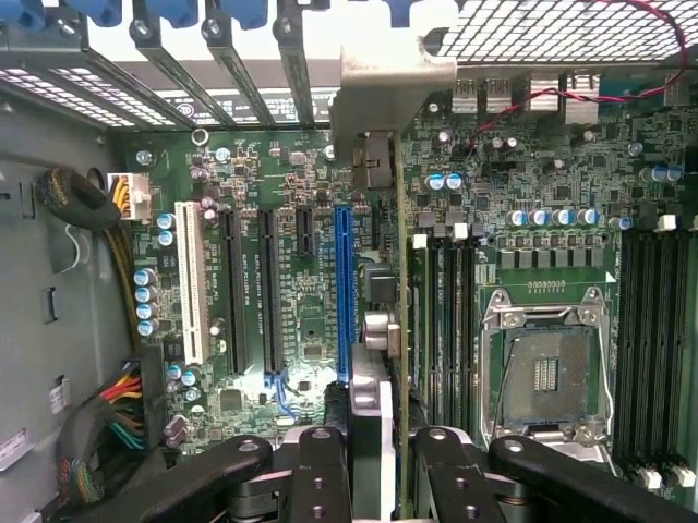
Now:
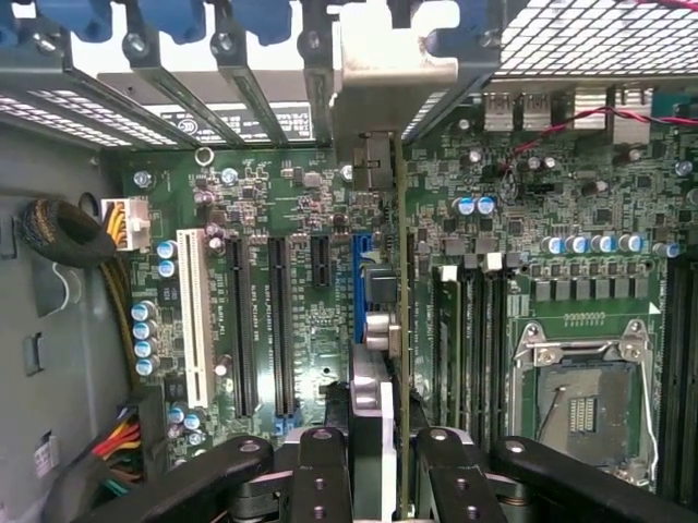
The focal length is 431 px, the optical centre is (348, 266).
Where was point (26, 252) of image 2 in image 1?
[43, 214]
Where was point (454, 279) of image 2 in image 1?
[424, 246]
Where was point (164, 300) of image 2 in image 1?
[163, 267]
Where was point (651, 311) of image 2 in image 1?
[608, 279]
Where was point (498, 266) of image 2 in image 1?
[465, 235]
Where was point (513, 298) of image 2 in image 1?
[481, 267]
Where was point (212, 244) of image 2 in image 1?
[206, 216]
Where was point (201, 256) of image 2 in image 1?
[197, 227]
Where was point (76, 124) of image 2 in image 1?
[87, 103]
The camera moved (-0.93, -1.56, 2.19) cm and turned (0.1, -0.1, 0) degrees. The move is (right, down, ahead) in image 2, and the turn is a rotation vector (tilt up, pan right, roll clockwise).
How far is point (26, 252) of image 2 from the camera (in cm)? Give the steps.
Match in image 1: (43, 214)
Lens distortion: small
Corrected for the turn = (43, 214) rotated by (-0.1, 0.1, 0) degrees = (44, 215)
Parallax in y = 215 - 252 = -37 px
Pixels from centre = 215 - 266 = -51 px
Depth = (focal length * move down - pixels from centre * move ahead) / parallax = (431 * (-1.56) - (-51) * 2.19) / (-37) = (-672.36 - (-111.69)) / (-37) = -560.67 / (-37) = 15.2 cm
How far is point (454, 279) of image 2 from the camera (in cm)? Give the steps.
Match in image 1: (424, 246)
Lens distortion: small
Corrected for the turn = (424, 246) rotated by (-0.1, 0.1, 0) degrees = (425, 247)
Parallax in y = 247 - 279 = -32 px
Pixels from centre = 247 - 266 = -19 px
Depth = (focal length * move down - pixels from centre * move ahead) / parallax = (431 * (-1.56) - (-19) * 2.19) / (-32) = (-672.36 - (-41.61)) / (-32) = -630.75 / (-32) = 19.7 cm
